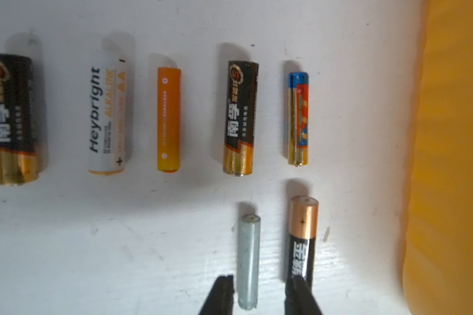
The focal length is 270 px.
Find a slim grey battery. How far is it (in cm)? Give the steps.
Pixel: (248, 221)
Endpoints: (246, 310), (249, 214)
Size in the image = √((249 − 246)² + (310 − 214)²) = 96 px
True size ≈ 4.6 cm
Depth = focal length × true size ÷ size in the image = 270 × 4.6 ÷ 96 = 12.9 cm
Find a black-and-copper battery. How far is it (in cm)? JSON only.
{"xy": [8, 69], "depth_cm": 10.3}
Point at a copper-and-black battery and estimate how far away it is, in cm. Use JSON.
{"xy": [304, 206], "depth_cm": 13.0}
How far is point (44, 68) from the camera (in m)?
0.116
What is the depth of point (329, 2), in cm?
13.3
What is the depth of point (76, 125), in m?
0.120
